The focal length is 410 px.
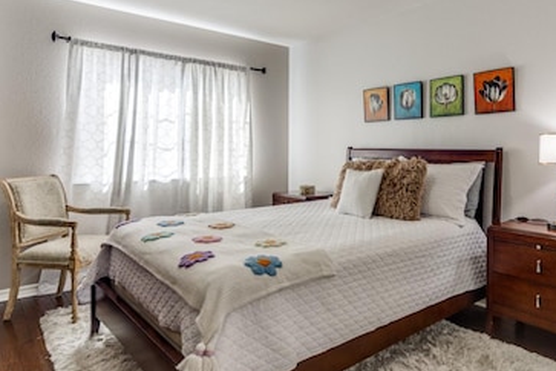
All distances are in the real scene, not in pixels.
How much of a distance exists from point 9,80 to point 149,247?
7.80 ft

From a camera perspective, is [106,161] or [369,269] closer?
[369,269]

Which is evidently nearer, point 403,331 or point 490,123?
point 403,331

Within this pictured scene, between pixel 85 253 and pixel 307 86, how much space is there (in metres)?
2.88

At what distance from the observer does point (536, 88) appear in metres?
2.60

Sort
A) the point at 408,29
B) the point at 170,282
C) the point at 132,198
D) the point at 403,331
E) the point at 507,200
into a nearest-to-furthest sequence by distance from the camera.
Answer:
the point at 170,282 → the point at 403,331 → the point at 507,200 → the point at 408,29 → the point at 132,198

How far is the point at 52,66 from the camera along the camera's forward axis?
3.85 metres

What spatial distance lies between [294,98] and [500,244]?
131 inches

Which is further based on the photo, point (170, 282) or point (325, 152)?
point (325, 152)

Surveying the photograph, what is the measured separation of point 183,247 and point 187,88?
2614 mm

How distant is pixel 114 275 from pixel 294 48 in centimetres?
349

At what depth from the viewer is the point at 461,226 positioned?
8.82 ft

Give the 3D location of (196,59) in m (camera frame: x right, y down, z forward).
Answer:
(-0.80, -1.33, 4.43)

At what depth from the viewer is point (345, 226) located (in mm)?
2654

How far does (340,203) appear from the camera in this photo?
3.17 meters

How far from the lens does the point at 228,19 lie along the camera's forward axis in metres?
4.17

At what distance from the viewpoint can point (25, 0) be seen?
3684 mm

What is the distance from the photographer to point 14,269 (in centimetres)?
331

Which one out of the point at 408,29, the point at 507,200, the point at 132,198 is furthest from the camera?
the point at 132,198

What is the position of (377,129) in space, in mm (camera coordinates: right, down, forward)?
(1005, -560, 3968)

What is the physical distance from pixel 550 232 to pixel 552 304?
1.33 feet

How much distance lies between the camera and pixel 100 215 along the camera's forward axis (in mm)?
4031

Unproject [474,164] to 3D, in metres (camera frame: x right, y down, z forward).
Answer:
(1.48, -0.15, 2.89)
